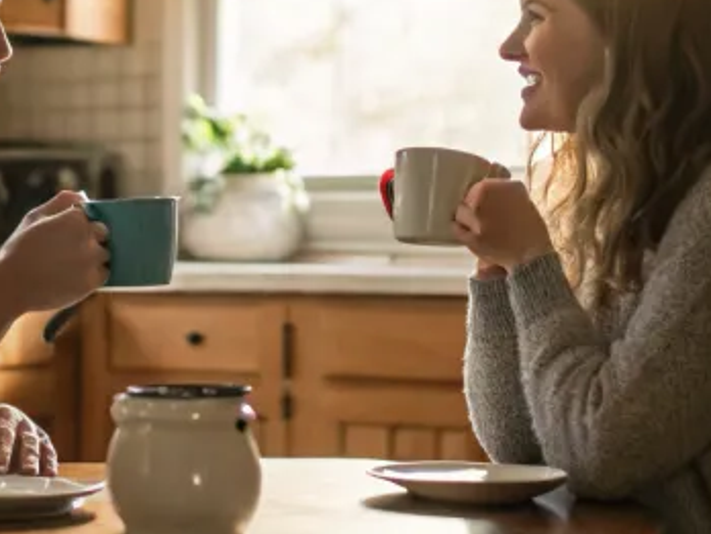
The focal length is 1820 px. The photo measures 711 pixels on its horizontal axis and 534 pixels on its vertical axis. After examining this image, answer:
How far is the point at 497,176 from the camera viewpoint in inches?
66.8

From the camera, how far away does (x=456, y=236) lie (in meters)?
1.69

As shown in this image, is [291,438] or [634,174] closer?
[634,174]

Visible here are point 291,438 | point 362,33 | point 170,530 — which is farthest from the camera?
point 362,33

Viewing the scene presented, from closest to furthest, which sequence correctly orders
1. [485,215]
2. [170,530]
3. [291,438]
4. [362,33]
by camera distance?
[170,530], [485,215], [291,438], [362,33]

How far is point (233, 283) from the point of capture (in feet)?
12.3

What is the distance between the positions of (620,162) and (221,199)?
267 cm

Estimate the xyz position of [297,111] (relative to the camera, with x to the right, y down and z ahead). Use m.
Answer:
(-0.15, -0.40, 4.66)

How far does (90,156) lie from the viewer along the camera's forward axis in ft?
14.7

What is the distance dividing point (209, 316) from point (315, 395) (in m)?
0.28

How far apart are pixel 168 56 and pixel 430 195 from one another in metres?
3.01

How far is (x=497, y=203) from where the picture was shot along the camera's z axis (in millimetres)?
1652

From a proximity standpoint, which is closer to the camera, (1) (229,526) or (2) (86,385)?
(1) (229,526)

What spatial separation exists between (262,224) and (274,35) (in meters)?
0.62

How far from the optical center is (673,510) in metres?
1.60

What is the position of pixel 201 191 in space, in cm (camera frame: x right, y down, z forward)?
(-37, -18, 437)

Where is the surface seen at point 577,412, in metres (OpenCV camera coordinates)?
(0.19, 0.12, 1.58)

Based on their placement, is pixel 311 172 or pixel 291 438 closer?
pixel 291 438

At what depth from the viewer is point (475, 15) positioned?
4.53 meters

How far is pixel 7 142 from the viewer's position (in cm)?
462

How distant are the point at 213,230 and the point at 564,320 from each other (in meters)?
2.73

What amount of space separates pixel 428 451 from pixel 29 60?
176 centimetres

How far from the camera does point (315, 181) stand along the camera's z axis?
4613mm
